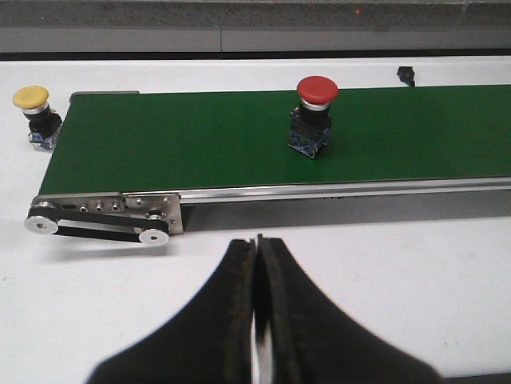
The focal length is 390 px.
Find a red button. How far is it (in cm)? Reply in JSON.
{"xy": [316, 90], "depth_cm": 35.6}
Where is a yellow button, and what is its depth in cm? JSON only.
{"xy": [33, 96], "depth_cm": 44.9}
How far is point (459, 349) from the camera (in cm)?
35.2
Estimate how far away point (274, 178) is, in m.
0.39
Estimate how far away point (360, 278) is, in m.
0.40
